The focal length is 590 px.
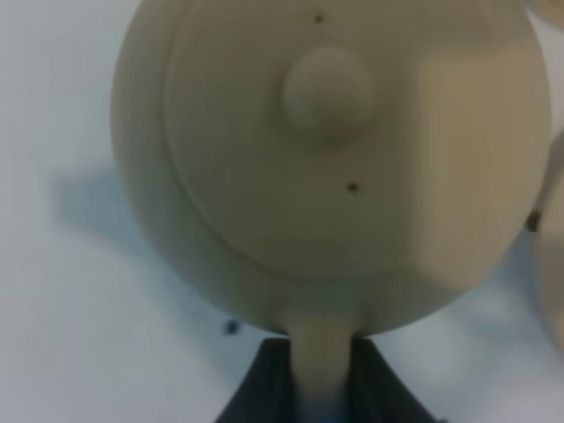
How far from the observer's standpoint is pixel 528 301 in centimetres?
18.8

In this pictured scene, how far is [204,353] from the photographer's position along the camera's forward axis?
241 millimetres

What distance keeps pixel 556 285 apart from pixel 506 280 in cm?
1.6

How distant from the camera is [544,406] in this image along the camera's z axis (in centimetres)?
19.0

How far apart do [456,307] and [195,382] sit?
0.11 metres

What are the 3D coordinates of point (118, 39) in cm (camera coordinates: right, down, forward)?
(-6.5, -6.8, 23.9)

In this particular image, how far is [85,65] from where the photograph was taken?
247mm

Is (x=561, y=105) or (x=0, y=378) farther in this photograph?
(x=0, y=378)

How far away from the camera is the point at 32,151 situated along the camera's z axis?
264mm

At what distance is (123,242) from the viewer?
9.88 inches

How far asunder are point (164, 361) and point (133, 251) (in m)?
0.05

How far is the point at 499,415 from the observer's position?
0.642 feet

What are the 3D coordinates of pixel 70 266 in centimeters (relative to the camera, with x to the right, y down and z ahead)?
(-9.2, 2.4, 26.4)

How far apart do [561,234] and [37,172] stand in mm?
210

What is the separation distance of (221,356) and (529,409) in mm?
113

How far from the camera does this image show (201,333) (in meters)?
0.24

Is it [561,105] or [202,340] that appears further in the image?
[202,340]

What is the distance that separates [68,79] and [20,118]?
0.03 metres

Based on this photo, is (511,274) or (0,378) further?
(0,378)

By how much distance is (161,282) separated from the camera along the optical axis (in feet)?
0.81

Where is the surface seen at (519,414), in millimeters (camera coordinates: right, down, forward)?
(76, 65, 193)
